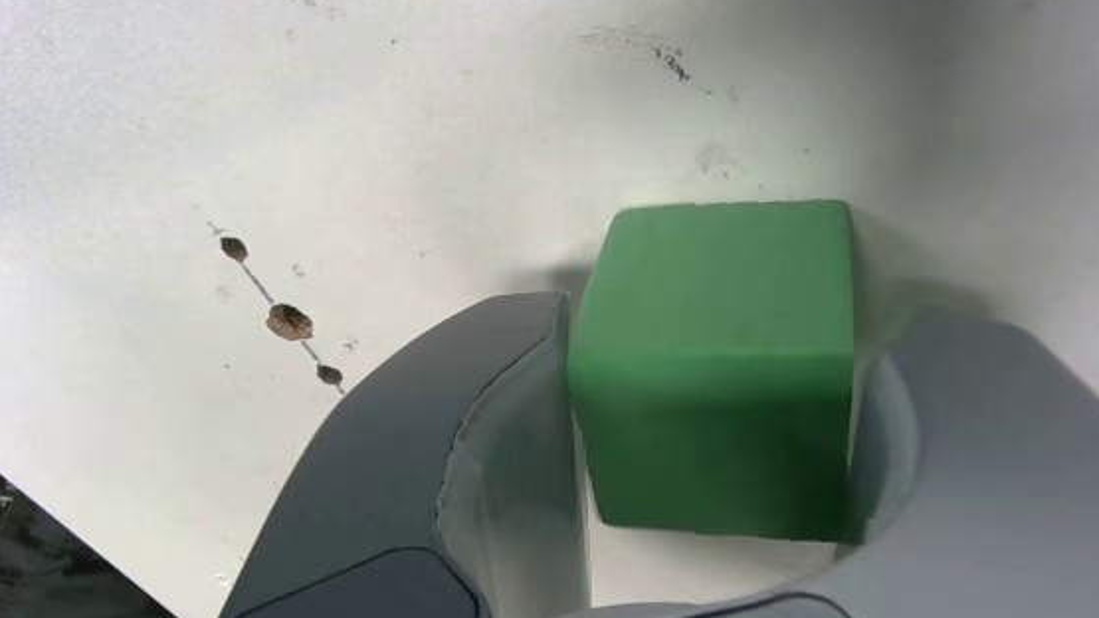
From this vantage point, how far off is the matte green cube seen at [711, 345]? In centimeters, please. Roughly 10.3 cm from the viewpoint.
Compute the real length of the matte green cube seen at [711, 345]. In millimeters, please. It's 53 mm long.
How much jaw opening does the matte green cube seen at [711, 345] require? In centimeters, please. The matte green cube seen at [711, 345]: about 3.7 cm.
